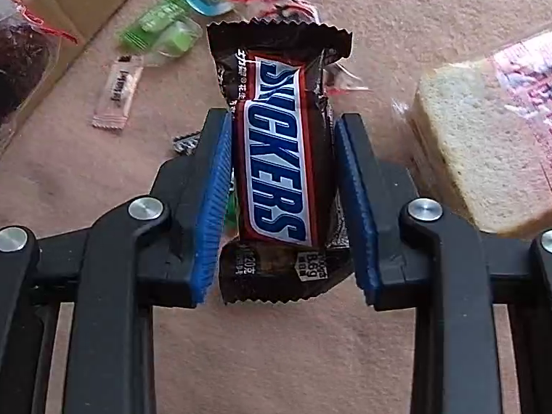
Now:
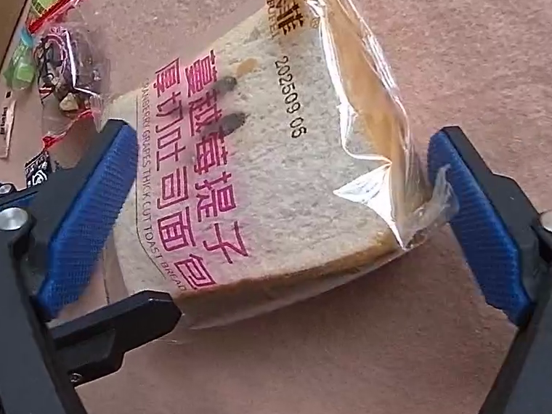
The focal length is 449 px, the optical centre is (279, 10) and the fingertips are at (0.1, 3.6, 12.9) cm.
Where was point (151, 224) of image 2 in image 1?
[550, 145]
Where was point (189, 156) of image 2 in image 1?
out of view
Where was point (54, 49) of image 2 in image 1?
[300, 19]
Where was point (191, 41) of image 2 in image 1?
[448, 47]
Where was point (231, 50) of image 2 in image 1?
out of view
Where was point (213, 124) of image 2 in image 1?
out of view
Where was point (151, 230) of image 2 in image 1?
out of view
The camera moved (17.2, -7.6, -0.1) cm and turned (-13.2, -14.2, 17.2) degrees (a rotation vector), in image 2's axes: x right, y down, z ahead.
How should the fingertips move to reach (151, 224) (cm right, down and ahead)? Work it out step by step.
In image 1: (550, 145)
Lens distortion: too large to triangulate
Depth by eye ~ 11.3 cm
Right of the camera ~ -3.6 cm
Down from the camera ~ 6.0 cm
From the fingertips = (right, down, depth) - fingertips = (-3.6, 6.0, 11.3) - (0.1, 3.6, 12.9) = (-3.7, 2.4, -1.6) cm
Is that point where the fingertips would close? no
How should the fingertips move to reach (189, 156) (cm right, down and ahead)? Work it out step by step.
In image 1: out of view, so can't triangulate
Depth by eye ~ 11.7 cm
Right of the camera ~ -2.5 cm
Down from the camera ~ 4.0 cm
From the fingertips = (right, down, depth) - fingertips = (-2.5, 4.0, 11.7) - (0.1, 3.6, 12.9) = (-2.6, 0.4, -1.2) cm
Is that point where the fingertips would close? maybe
